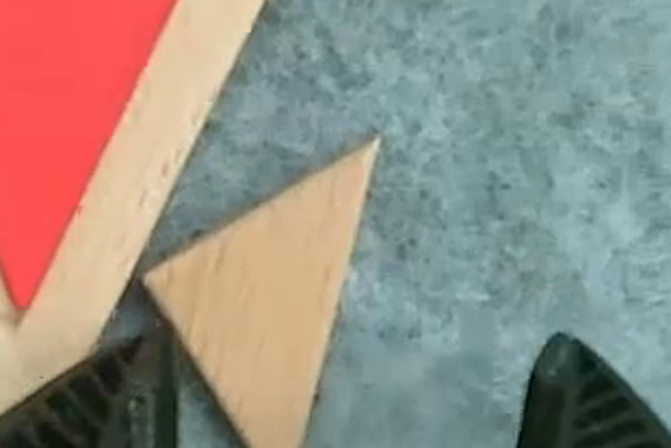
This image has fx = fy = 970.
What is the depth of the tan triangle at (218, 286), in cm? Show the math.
Real size ≈ 2.4 cm
Opposite edges: (154, 270), (334, 317)
Size in pixels = √((334 − 154)² + (317 − 270)²) = 186 px
Distance from the camera = focal length × real size / size in pixels = 970 × 2.4 / 186 = 12.5 cm
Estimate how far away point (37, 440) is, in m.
0.10
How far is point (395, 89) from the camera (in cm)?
12.6
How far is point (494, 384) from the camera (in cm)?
13.0
